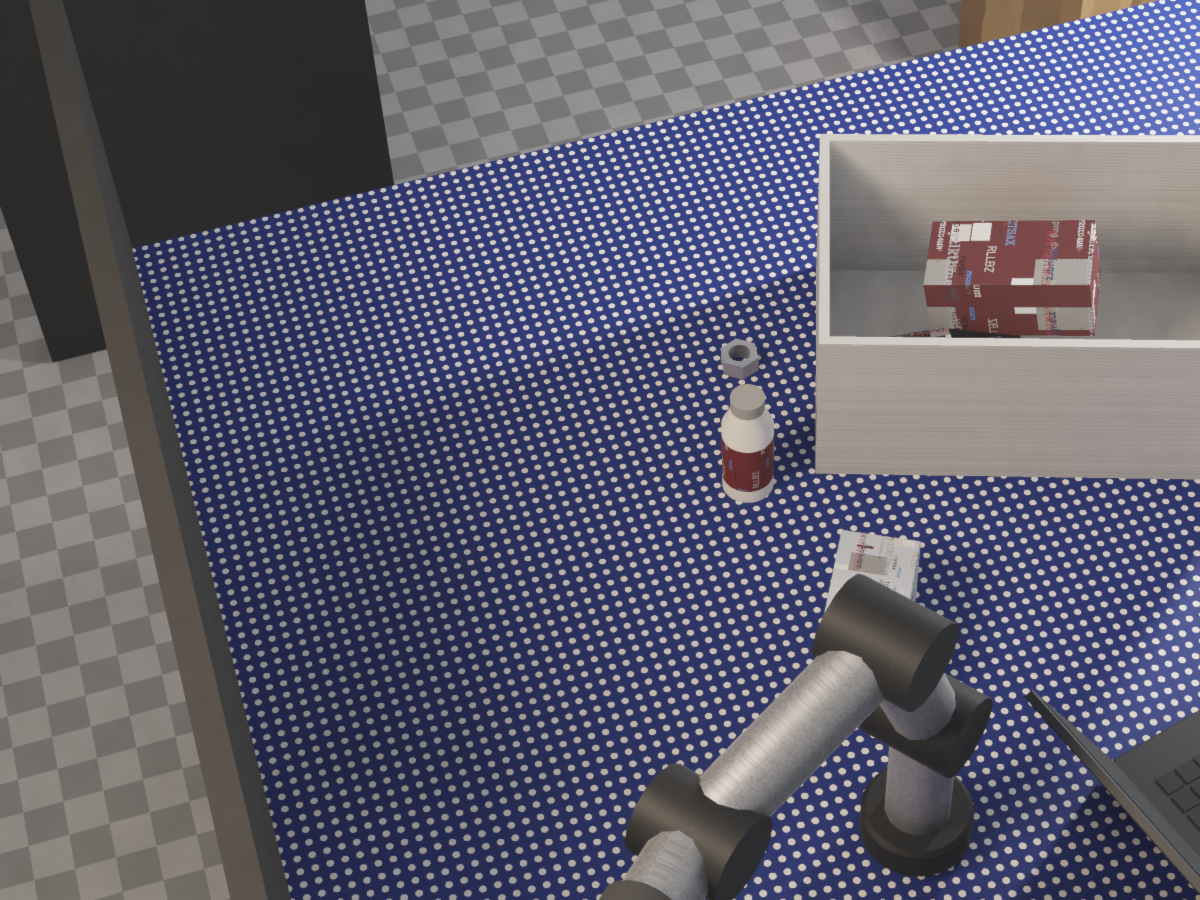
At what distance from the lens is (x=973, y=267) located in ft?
6.787

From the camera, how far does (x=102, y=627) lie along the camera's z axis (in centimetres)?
301.2

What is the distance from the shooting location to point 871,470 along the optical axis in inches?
82.57

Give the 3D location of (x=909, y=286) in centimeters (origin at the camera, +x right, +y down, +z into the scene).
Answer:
(29.5, -15.6, 224.5)

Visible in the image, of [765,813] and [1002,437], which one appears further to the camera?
[1002,437]

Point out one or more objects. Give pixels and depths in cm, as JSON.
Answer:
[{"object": "nut", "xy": [739, 366], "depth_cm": 217.0}]

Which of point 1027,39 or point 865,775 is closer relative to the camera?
point 865,775

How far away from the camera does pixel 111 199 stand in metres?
1.995

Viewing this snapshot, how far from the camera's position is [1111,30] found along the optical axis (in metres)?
2.474

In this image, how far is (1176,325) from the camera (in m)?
2.195

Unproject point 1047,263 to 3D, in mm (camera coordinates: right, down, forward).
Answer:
(390, -162, 2052)

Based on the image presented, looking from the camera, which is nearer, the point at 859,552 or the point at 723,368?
the point at 859,552

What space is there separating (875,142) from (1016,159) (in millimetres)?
130

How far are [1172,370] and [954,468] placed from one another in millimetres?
217

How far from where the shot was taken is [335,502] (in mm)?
2112

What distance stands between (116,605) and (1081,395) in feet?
4.848

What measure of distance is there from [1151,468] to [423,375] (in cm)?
66.9

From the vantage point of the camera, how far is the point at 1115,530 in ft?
6.715
